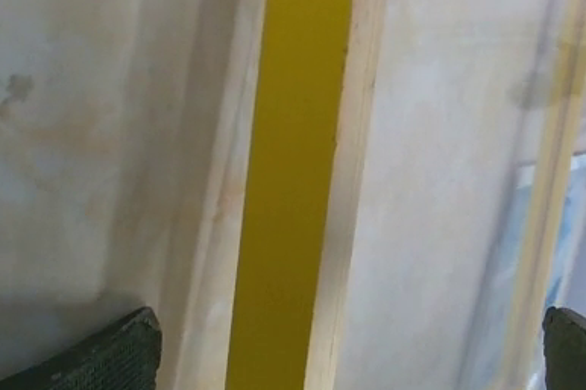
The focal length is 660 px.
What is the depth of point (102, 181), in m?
0.129
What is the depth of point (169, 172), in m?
0.145
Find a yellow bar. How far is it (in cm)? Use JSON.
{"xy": [266, 281], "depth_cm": 13.7}
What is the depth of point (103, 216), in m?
0.131
